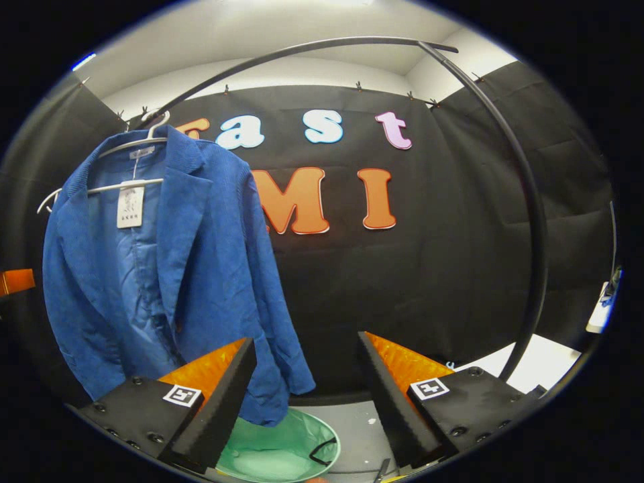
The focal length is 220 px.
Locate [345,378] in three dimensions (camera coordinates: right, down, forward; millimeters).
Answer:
(165, 926, 1048)

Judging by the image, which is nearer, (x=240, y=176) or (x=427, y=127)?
(x=240, y=176)

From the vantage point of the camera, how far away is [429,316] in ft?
3.459

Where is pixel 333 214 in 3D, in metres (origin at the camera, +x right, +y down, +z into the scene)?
(0.054, -0.145, 1.013)

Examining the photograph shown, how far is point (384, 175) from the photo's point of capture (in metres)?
1.050

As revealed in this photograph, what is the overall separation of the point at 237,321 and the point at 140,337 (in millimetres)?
215

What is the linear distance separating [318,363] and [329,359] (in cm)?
6.5

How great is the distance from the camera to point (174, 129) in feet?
0.939

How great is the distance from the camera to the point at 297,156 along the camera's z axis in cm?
98.9

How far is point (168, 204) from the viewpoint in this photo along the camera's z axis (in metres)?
0.280

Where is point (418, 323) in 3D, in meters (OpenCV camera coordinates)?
(0.563, 0.518, 1.059)

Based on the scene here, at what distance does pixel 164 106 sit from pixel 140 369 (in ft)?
2.066

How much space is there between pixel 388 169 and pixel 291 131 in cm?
55.6

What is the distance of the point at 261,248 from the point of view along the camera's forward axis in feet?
1.318

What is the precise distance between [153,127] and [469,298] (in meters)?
1.569

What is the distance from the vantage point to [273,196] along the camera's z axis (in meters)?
0.945

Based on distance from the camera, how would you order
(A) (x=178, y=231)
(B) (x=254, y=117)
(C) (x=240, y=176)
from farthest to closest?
(B) (x=254, y=117) → (C) (x=240, y=176) → (A) (x=178, y=231)

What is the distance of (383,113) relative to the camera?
1065mm

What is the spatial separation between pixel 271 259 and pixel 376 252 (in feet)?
2.403

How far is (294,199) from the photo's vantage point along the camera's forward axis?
97.0 centimetres

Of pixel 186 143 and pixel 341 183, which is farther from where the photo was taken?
pixel 341 183

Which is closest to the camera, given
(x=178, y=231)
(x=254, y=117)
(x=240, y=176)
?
(x=178, y=231)

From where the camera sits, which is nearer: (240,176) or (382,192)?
(240,176)
